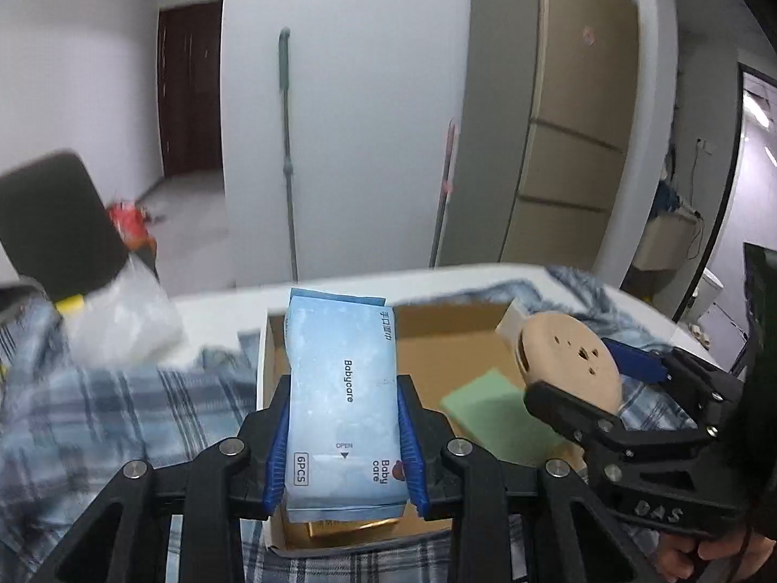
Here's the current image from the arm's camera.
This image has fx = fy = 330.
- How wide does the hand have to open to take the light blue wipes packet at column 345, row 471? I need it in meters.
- 0.04 metres.
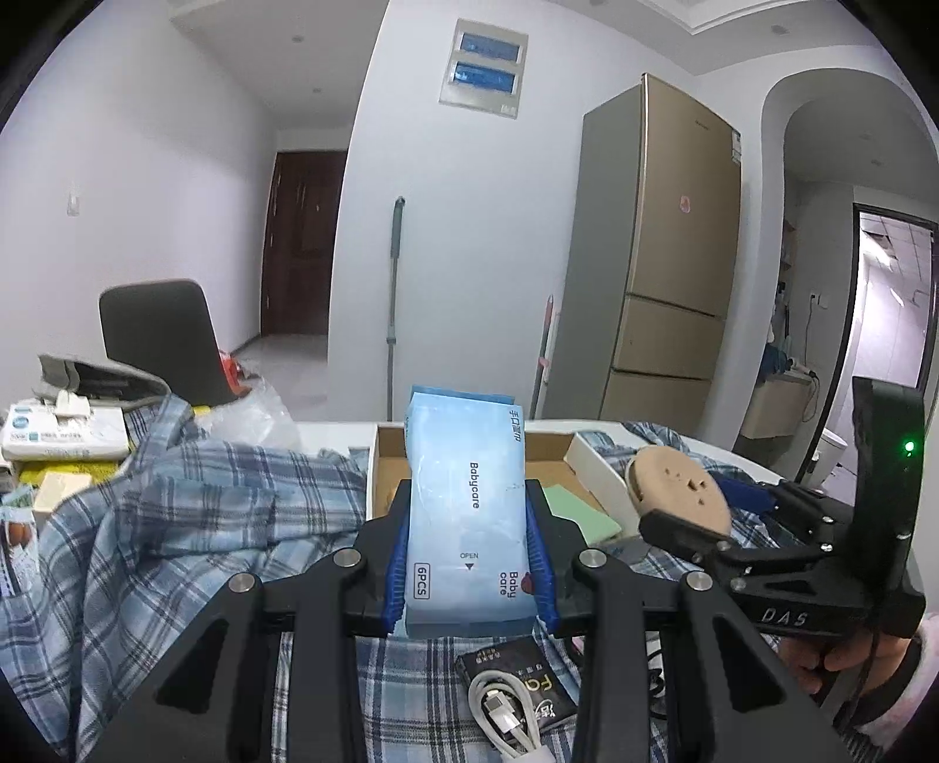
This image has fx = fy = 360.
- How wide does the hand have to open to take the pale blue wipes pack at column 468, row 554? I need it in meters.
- 0.03 metres.
